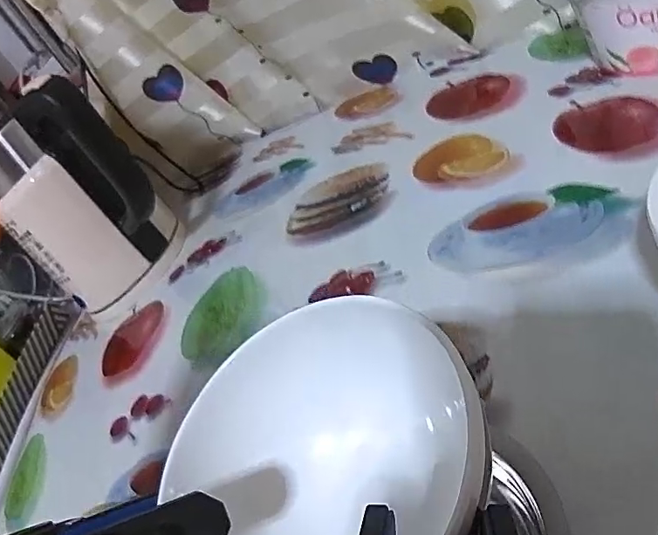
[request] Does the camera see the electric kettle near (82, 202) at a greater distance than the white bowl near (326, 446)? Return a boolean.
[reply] True
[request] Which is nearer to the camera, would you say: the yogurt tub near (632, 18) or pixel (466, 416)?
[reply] Pixel (466, 416)
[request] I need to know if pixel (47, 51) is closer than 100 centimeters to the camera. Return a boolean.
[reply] True
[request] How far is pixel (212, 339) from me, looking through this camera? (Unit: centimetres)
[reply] Roughly 40 centimeters
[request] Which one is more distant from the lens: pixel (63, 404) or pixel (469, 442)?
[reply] Pixel (63, 404)
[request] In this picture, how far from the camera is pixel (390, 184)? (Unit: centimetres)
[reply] Roughly 43 centimeters
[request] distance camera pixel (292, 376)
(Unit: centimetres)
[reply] Roughly 18 centimeters
